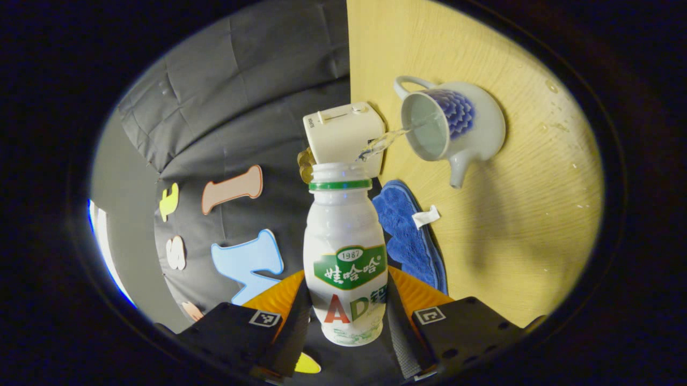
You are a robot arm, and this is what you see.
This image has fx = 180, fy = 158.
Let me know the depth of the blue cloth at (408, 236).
About 32.3 cm from the camera.

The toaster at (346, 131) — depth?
That's 30.3 cm.

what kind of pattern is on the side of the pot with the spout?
it has a dark blue, overlapping petal-like pattern.

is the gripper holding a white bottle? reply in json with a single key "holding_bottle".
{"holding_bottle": "yes"}

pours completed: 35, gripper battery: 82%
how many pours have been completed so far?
35 pours have been completed so far.

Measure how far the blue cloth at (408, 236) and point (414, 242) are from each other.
Best guess: 2.3 cm.

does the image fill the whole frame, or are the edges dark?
the edges are dark, with the scene showing inside a rounded fisheye-style view.

